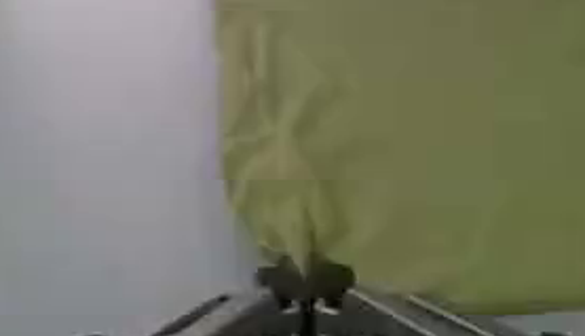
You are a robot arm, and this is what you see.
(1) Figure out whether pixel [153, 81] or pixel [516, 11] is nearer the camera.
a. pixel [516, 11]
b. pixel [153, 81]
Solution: b.
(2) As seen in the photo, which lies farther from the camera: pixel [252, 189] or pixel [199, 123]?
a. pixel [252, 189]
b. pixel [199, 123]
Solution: b.
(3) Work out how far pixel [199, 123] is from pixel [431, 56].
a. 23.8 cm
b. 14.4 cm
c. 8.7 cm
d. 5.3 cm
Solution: b.
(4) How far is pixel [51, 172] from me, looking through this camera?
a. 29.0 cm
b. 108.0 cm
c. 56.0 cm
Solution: a.
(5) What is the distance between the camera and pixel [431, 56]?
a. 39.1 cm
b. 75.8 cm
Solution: a.
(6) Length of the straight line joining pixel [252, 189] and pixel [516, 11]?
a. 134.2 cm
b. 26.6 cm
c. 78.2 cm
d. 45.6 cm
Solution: b.
